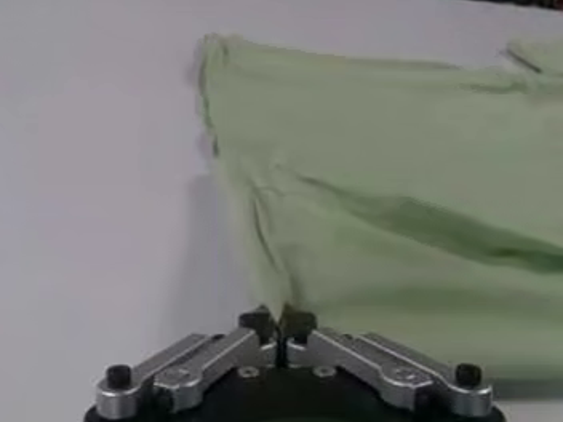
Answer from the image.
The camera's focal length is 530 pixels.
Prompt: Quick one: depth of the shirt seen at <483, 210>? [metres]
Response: 0.322 metres

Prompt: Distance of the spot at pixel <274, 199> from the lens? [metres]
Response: 0.289 metres

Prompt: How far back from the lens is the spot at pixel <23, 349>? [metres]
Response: 0.204 metres

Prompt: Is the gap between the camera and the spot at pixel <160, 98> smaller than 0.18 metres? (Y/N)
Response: N

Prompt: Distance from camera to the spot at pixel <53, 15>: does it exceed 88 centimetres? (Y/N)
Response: N

